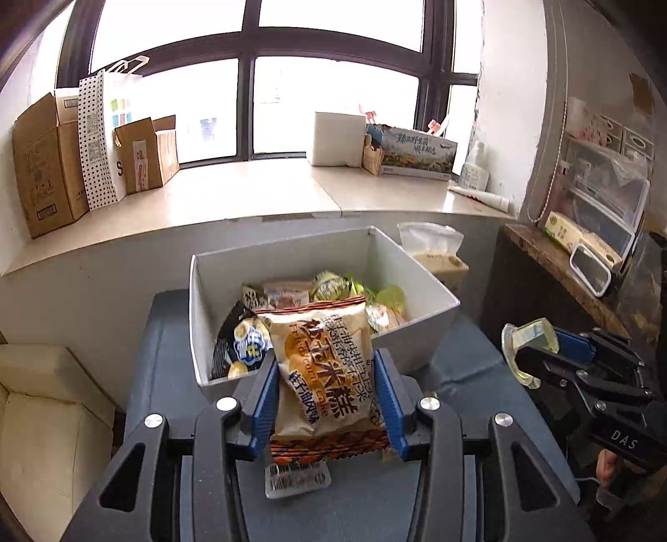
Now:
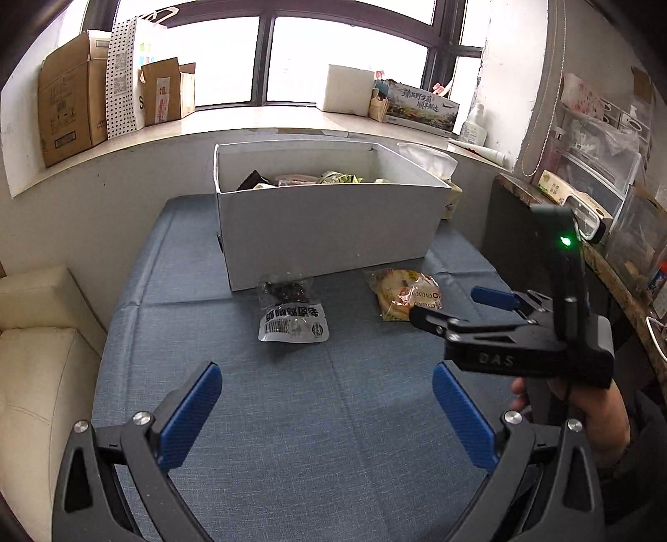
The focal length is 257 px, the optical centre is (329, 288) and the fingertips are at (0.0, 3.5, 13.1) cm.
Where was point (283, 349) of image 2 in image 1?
[288, 499]
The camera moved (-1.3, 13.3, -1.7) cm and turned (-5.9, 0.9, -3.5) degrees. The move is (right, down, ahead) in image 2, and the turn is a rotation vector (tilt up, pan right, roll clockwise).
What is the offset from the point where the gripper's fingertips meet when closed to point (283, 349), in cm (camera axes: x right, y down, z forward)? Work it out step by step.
In image 1: (288, 499)
Lens distortion: too large to triangulate
Depth by eye ≈ 23.8 cm
Right of the camera ≈ -4.4 cm
Down from the camera ≈ 5.8 cm
Offset = (right, down, depth) − fingertips = (-4.4, 5.8, 23.8) − (0.0, 3.5, 13.1) = (-4.4, 2.3, 10.7) cm
Between the fingers? no
